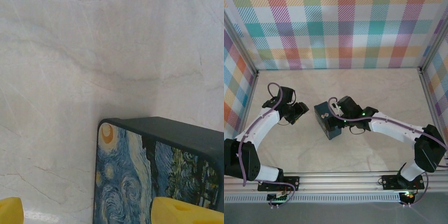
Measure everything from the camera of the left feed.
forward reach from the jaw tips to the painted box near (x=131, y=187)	72 mm
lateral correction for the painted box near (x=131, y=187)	Right
